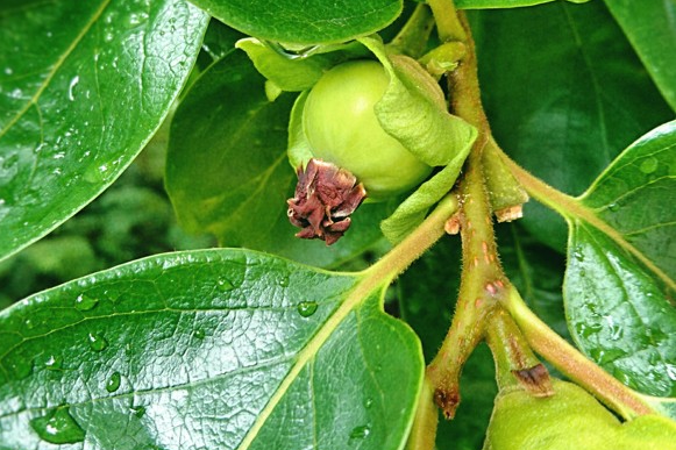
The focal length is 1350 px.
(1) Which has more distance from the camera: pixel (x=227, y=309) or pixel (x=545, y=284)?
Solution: pixel (x=545, y=284)
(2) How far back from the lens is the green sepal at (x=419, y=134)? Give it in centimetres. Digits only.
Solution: 17.7
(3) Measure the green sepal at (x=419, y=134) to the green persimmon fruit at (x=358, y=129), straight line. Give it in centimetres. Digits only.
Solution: 0.9
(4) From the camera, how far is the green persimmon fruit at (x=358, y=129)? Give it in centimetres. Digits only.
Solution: 18.1
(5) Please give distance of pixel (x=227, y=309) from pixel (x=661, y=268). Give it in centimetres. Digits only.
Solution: 6.5
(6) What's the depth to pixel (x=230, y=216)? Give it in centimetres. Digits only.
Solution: 22.5
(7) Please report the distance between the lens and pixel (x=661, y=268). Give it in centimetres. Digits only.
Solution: 20.1
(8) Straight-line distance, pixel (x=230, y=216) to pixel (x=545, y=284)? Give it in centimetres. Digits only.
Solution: 5.6
